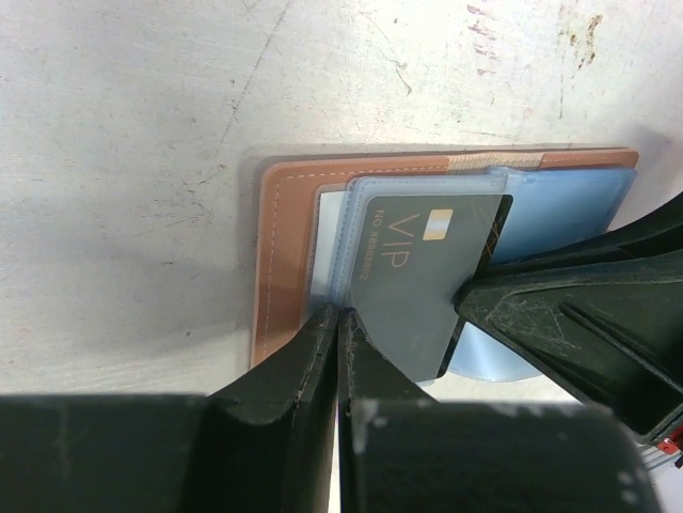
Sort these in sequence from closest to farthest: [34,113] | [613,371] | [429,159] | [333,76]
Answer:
[34,113] → [333,76] → [429,159] → [613,371]

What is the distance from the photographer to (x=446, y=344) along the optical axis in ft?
0.611

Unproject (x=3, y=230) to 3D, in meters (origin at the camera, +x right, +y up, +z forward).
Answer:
(-0.074, 0.006, 0.102)

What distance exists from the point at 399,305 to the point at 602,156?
0.098 metres

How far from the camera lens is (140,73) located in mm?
97

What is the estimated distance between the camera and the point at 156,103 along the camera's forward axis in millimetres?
102

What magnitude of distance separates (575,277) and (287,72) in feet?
0.372

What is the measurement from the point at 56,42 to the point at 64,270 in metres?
0.052

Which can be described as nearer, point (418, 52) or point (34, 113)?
point (34, 113)

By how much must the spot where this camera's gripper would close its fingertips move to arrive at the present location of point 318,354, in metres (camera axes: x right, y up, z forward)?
(-0.004, -0.002, -0.050)

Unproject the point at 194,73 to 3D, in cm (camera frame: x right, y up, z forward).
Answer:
(-3.2, 4.0, 10.2)

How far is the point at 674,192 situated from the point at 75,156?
258 millimetres

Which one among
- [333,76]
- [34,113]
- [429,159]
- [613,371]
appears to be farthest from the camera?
[613,371]

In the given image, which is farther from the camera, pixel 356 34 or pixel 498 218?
pixel 498 218

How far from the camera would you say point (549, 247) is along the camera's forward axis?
7.16 inches

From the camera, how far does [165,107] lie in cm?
10.3

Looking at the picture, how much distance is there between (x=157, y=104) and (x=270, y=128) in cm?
2.7

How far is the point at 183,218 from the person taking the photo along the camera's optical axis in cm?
11.9

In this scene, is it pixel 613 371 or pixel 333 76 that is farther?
pixel 613 371

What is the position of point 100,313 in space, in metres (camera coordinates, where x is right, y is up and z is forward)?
(-0.064, -0.015, 0.124)

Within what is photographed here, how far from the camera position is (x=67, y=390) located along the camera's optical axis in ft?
0.434

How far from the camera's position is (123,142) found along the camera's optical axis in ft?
0.339

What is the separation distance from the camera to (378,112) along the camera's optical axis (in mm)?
127

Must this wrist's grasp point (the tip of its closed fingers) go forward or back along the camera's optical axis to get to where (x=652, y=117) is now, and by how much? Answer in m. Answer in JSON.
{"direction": "forward", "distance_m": 0.034}

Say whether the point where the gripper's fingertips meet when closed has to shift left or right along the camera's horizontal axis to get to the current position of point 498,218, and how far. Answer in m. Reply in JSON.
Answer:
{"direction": "right", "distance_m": 0.056}

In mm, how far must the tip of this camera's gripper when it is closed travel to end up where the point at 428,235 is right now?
39

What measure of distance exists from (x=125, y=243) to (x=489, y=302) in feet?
0.385
